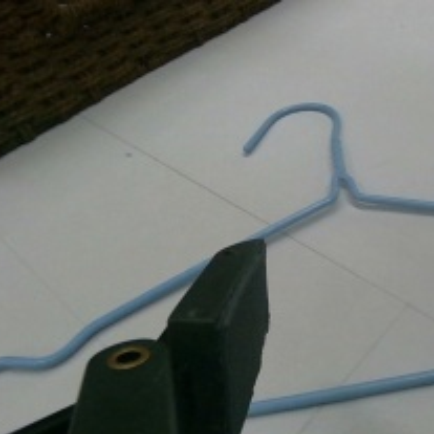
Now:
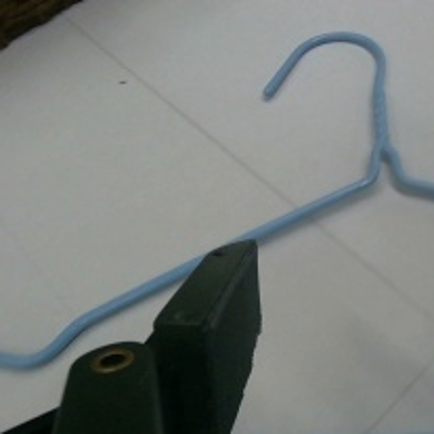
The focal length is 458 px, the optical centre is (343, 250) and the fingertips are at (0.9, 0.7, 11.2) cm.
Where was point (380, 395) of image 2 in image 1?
[349, 355]
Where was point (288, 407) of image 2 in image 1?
[271, 373]
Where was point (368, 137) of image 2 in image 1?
[328, 171]
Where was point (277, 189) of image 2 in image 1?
[256, 215]
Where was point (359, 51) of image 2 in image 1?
[319, 115]
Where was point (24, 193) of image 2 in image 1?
[44, 240]
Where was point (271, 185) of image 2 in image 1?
[251, 213]
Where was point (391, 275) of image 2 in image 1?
[353, 266]
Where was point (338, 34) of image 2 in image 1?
[301, 105]
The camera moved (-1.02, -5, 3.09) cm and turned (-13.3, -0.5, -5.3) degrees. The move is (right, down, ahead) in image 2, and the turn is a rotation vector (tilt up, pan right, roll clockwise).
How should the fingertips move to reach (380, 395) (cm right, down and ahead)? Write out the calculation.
Same point in image 1: (349, 355)
Lens distortion: small
Without the rotation = (349, 355) rotated by (13.3, 0.5, 5.3) degrees = (348, 247)
Shift in y = 247 - 395 = -148 px
Pixels from centre = 247 - 250 = -3 px
Depth = (focal length × move down - pixels from centre × move ahead) / shift = (458 × (-5) - (-3) × 3.09) / (-148) = (-2290 - (-9.27)) / (-148) = -2280.73 / (-148) = 15.4 cm
Right of the camera = (x - centre x) × depth / focal length = (380 - 343) × 15.4 / 458 = 1.2 cm
Down from the camera = (y - centre y) × depth / focal length = (395 - 250) × 15.4 / 458 = 4.9 cm
From the fingertips = (right, down, depth) - fingertips = (1.2, 4.9, 15.4) - (0.9, 0.7, 11.2) = (0.3, 4.2, 4.2) cm
Between the fingers? no
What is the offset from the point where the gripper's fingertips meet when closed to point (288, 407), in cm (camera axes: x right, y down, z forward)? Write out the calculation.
Same point in image 1: (271, 373)
Lens distortion: small
Without the rotation = (271, 373) rotated by (13.3, 0.5, 5.3) degrees = (271, 257)
Shift in y = 257 - 407 = -150 px
Pixels from centre = 257 - 250 = 7 px
Depth = (focal length × move down - pixels from centre × move ahead) / shift = (458 × (-5) - 7 × 3.09) / (-150) = (-2290 - 21.63) / (-150) = -2311.63 / (-150) = 15.4 cm
Right of the camera = (x - centre x) × depth / focal length = (288 - 343) × 15.4 / 458 = -1.8 cm
Down from the camera = (y - centre y) × depth / focal length = (407 - 250) × 15.4 / 458 = 5.3 cm
From the fingertips = (right, down, depth) - fingertips = (-1.8, 5.3, 15.4) - (0.9, 0.7, 11.2) = (-2.7, 4.6, 4.2) cm
Between the fingers? no
